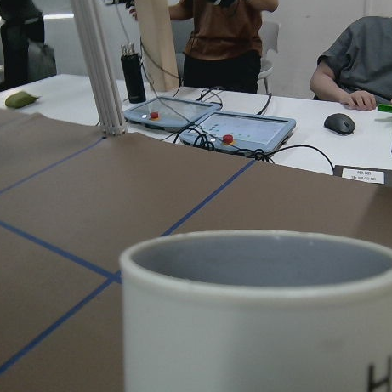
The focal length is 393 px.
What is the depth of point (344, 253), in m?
0.15
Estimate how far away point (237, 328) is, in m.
0.09
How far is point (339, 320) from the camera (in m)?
0.10
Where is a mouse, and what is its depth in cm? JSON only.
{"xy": [338, 123], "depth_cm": 116.4}
